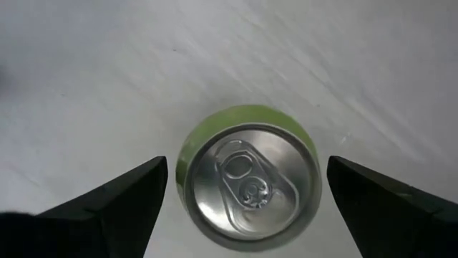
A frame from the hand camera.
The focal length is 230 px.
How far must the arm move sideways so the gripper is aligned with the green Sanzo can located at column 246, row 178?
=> left by 0.4 centimeters
